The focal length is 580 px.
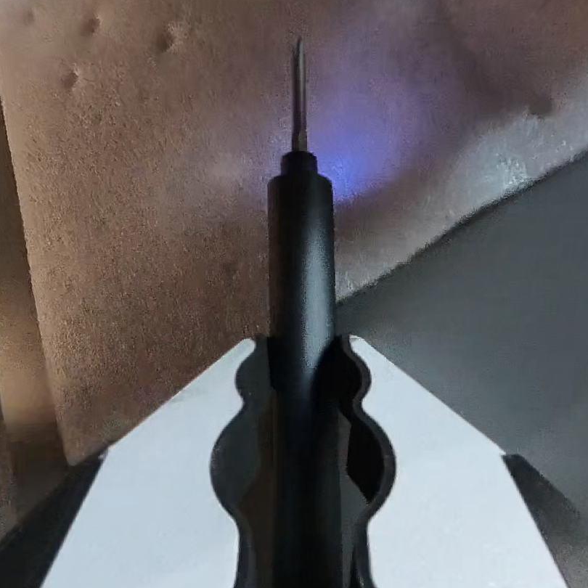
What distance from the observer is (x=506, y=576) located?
0.07 meters

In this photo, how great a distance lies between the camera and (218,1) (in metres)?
0.22

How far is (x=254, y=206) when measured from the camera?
0.602 ft

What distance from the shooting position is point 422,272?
5.92 inches

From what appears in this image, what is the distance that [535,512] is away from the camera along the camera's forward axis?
7.9 cm

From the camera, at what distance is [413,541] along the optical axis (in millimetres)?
74

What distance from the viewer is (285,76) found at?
0.19 m

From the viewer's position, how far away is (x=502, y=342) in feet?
0.44
